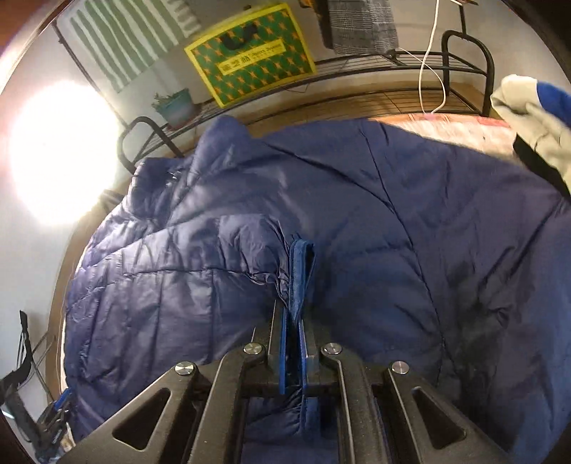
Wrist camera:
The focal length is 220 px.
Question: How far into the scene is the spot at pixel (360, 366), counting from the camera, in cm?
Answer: about 6.6 centimeters

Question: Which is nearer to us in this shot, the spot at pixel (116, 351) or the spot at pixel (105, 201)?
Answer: the spot at pixel (116, 351)

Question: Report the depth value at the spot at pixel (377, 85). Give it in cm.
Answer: about 76.2 centimeters

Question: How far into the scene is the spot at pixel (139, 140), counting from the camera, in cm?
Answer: about 77.4 centimeters

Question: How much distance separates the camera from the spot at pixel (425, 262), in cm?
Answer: about 9.8 centimeters

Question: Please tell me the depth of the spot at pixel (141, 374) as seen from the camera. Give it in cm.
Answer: about 11.8 centimeters

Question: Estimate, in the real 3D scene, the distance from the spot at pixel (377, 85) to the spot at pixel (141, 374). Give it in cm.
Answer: about 119.3 centimeters

